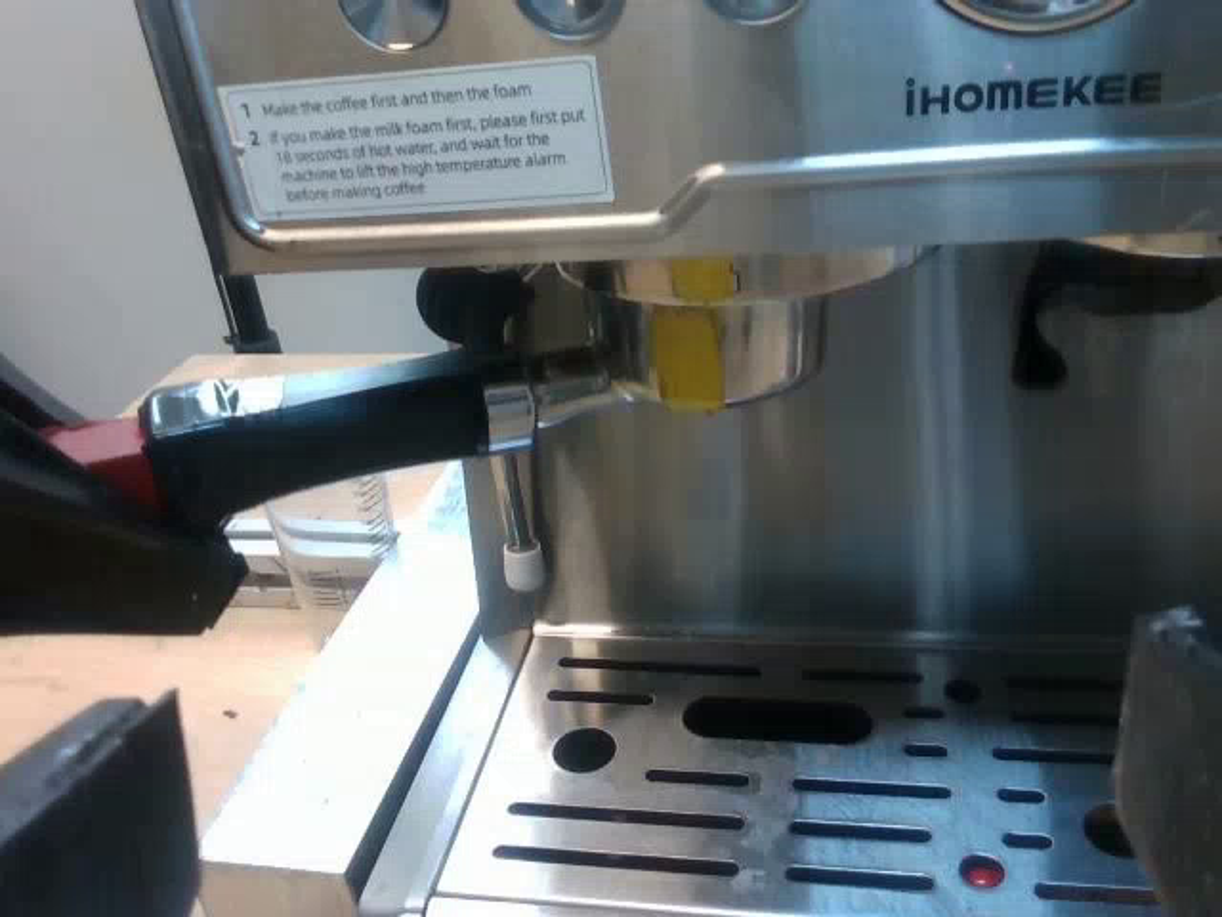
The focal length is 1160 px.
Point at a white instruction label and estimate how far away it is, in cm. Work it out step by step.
Location: (506, 134)
Edges: (239, 159), (604, 128)
Span in the image = sqrt((604 - 239)**2 + (159 - 128)**2) = 366 px
True span ~ 6.9 cm
Distance = focal length * true span / span in the image = 1160 * 6.9 / 366 = 21.9 cm
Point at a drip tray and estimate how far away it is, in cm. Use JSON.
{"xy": [663, 774], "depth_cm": 33.7}
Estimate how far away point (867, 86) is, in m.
0.193
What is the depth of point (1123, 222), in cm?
19.6
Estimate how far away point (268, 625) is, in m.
0.525
